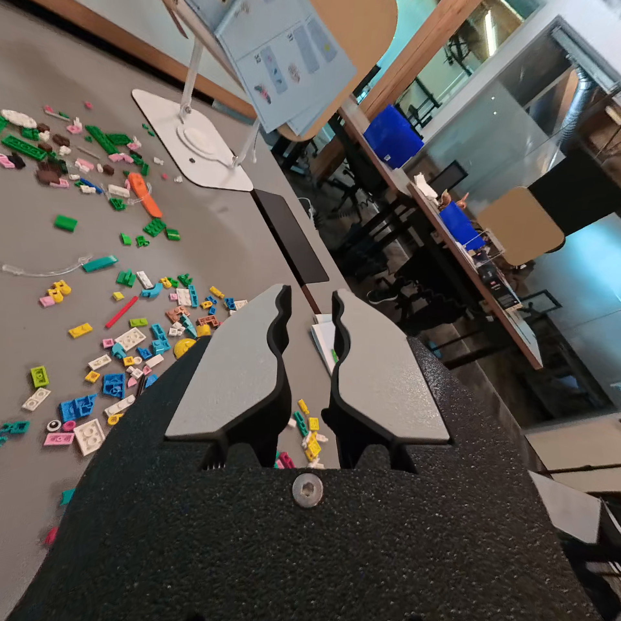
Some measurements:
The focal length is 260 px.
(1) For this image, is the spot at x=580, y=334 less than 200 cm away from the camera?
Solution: no
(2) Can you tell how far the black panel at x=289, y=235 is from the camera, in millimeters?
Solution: 590 mm
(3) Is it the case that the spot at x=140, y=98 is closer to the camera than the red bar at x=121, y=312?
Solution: no
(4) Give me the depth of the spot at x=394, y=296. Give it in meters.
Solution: 2.255 m
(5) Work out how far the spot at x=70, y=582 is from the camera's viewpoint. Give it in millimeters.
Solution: 40 mm
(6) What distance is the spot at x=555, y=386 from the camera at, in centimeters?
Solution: 306.8 cm
